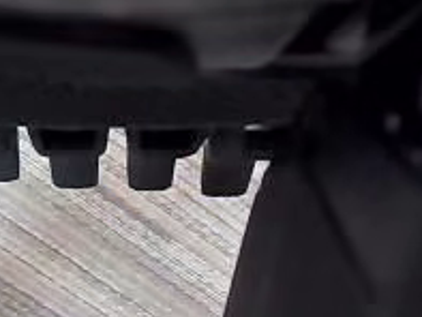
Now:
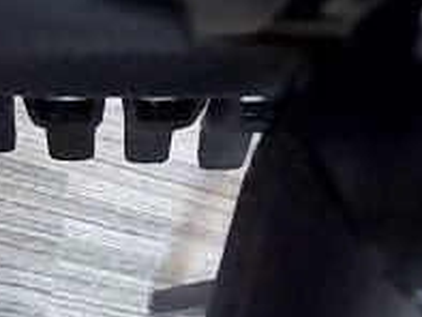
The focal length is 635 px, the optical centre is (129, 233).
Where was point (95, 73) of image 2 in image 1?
on the gripper
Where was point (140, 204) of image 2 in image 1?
out of view
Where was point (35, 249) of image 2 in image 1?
out of view
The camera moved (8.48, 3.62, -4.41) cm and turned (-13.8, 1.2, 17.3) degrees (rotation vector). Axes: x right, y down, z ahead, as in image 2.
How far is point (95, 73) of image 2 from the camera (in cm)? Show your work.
In image 1: it moves with the camera, so can't triangulate
Estimated depth ≈ 6.2 cm
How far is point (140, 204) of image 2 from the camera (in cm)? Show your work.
In image 1: out of view, so can't triangulate
Estimated depth ≈ 59.3 cm
